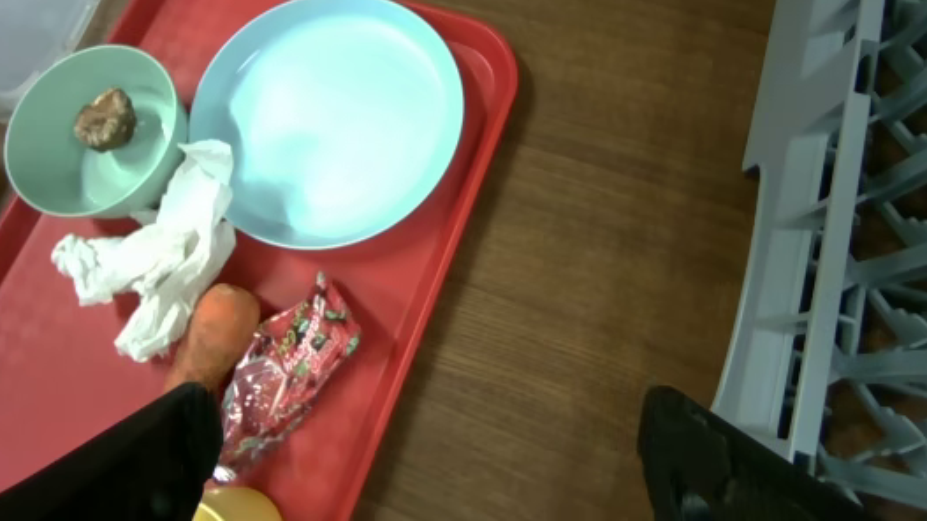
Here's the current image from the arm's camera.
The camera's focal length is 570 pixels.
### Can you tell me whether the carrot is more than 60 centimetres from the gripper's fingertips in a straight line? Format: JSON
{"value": false}

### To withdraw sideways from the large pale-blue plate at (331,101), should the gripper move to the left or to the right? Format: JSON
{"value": "right"}

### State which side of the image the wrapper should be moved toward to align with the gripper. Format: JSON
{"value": "right"}

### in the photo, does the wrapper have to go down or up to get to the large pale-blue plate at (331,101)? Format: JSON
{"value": "up"}

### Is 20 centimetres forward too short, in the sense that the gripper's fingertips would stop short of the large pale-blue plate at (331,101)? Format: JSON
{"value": true}

